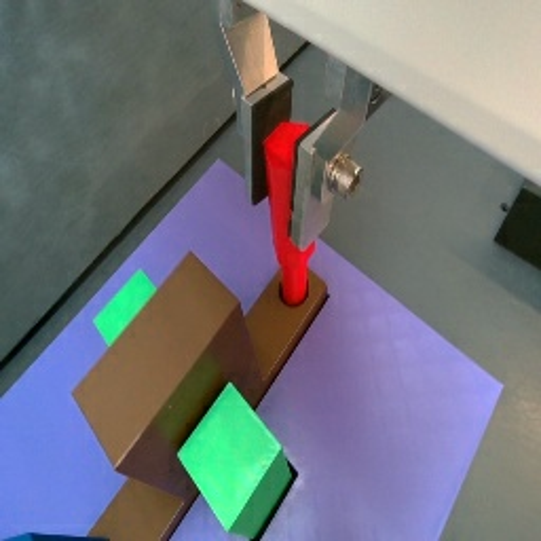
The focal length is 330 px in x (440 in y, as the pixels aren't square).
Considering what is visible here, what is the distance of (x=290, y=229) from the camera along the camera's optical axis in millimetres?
139

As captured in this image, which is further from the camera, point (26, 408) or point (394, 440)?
point (26, 408)

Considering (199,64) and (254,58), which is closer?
(254,58)

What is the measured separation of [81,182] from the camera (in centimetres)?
30.8

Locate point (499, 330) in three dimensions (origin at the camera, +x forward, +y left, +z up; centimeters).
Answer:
(24.3, -17.5, -3.2)

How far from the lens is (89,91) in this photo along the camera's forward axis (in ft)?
1.014

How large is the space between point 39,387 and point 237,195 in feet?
0.552

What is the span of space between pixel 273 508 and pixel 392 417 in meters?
0.073

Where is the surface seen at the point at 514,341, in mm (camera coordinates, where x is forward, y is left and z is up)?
(239, -183, -37)

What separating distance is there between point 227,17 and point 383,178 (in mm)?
240

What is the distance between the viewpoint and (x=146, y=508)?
165 mm

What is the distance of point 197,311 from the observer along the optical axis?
0.127m

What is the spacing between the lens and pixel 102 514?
16.7cm

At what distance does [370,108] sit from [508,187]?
27.1 cm

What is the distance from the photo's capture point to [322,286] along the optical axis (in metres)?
0.205

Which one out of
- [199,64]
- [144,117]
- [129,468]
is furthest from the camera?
[199,64]

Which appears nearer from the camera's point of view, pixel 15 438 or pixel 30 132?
pixel 15 438

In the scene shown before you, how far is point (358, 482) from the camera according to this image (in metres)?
0.167

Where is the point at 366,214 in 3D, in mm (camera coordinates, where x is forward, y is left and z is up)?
(304, -94, 40)

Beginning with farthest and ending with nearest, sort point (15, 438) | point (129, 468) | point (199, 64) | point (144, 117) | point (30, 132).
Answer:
point (199, 64) → point (144, 117) → point (30, 132) → point (15, 438) → point (129, 468)

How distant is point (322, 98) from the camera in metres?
0.380

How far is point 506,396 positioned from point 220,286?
21.4cm

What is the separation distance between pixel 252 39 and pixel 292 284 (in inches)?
3.83
